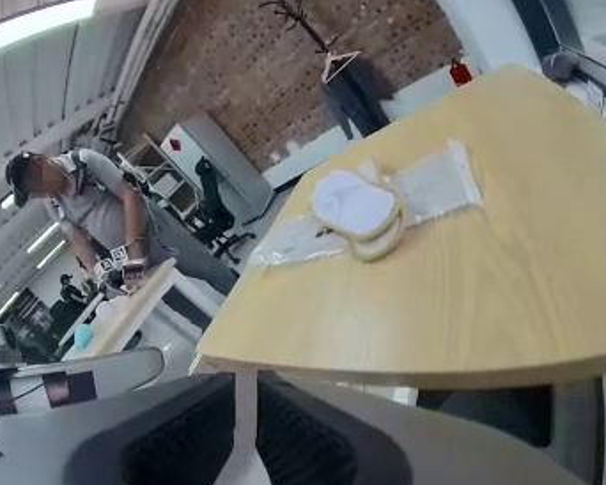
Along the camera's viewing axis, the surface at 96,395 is 0.12 m out.
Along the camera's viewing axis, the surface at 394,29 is 1.94 m out.
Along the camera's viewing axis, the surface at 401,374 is 0.20 m out.
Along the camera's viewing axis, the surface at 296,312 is 0.34 m out.
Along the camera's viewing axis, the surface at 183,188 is 4.13 m out.
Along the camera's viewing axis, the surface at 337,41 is 2.15 m out.
